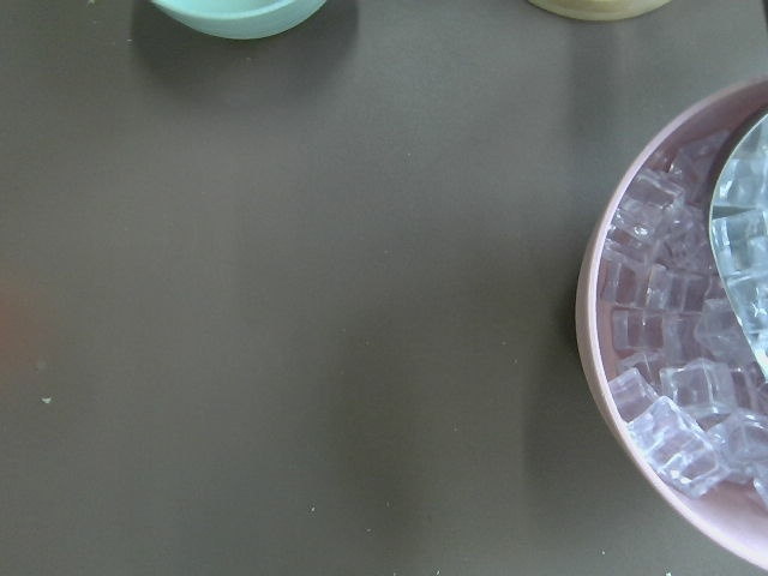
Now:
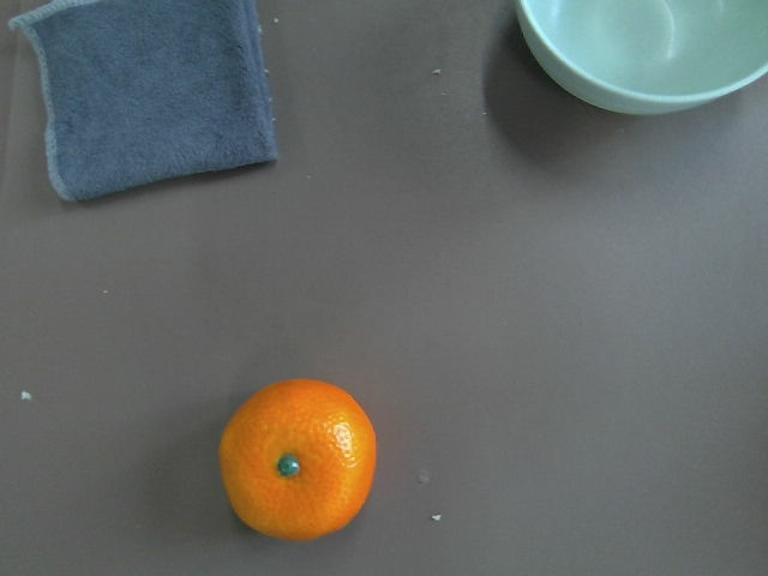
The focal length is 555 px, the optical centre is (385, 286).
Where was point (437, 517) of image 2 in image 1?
[52, 399]
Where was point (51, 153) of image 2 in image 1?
out of view
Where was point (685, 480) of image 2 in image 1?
[273, 369]
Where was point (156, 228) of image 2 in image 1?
out of view
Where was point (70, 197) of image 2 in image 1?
out of view
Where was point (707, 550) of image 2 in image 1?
[286, 431]
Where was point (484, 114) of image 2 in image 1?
[128, 41]
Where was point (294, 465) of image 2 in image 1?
out of view
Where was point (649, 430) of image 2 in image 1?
[246, 324]
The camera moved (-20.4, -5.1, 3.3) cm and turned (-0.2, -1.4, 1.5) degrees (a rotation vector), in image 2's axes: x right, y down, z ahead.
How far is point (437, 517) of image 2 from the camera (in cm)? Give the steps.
Same point in image 1: (52, 399)
Lens distortion: small
Without the rotation = (52, 399) rotated by (0.2, 1.4, -1.5) degrees = (73, 404)
Parallax in x = 73 − 437 = -364 px
Pixels from centre = 73 − 385 = -312 px
Depth = (focal length × move right − pixels from centre × move ahead) ÷ parallax = (555 × (-20.4) − (-312) × 3.3) ÷ (-364) = (-11322 − (-1029.6)) ÷ (-364) = -10292.4 ÷ (-364) = 28.3 cm
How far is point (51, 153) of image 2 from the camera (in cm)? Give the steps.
Same point in image 1: out of view, so can't triangulate
Estimated depth ≈ 30.0 cm
